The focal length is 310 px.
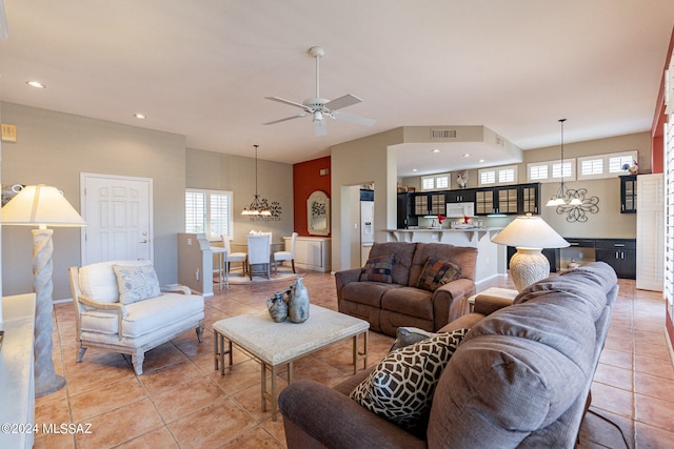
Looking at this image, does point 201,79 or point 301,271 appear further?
point 301,271

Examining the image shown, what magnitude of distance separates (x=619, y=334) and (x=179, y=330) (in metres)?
4.48

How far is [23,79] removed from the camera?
358 centimetres

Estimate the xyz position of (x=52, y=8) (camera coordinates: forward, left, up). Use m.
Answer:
(2.43, 2.24, 1.70)

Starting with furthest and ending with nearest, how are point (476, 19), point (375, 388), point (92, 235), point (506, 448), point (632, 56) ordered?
point (92, 235), point (632, 56), point (476, 19), point (375, 388), point (506, 448)

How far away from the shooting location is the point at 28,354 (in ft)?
4.04

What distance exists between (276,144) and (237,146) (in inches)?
37.5

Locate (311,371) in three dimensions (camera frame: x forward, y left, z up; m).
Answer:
(2.53, 0.21, -1.21)

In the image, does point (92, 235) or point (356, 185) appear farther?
point (356, 185)

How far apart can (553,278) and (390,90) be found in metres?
3.23

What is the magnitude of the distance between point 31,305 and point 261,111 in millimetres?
3586

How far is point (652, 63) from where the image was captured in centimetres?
335

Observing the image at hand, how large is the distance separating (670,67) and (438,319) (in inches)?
105

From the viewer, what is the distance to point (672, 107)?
2.25m

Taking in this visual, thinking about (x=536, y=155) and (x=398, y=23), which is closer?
(x=398, y=23)

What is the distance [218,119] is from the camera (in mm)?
4984

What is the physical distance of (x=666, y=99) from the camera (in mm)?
2449

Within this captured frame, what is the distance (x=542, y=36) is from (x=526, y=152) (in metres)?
5.49

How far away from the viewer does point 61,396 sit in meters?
2.20

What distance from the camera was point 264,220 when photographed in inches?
324

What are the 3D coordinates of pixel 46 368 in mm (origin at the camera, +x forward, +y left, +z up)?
(2303, 2163, -1075)

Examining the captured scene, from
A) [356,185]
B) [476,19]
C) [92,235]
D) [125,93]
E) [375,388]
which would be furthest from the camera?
[356,185]

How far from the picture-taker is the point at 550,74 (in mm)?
3566
